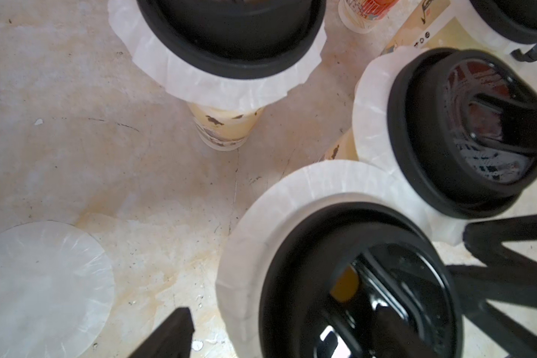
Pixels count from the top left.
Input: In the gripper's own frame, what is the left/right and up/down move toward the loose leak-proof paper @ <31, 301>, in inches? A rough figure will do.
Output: 8 in to the left, 4 in down
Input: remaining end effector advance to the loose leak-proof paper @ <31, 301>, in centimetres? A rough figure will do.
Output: 8 cm
